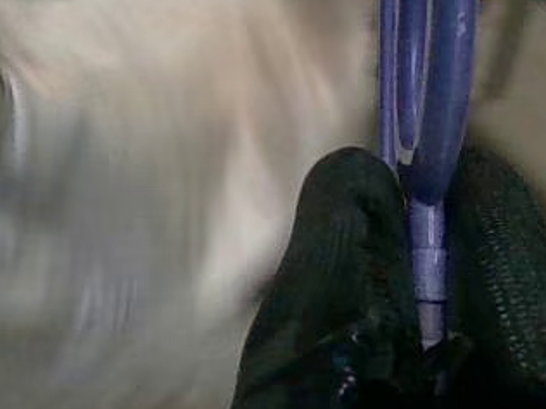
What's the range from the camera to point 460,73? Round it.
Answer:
Close to 7 cm.
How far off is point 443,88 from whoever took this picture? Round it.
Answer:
I'd say 7 cm.
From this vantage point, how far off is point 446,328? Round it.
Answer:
That's 7 cm.
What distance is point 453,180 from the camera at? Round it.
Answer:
About 8 cm from the camera.
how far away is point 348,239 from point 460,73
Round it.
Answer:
It comes to 2 cm.
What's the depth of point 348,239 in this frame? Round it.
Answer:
7 cm.
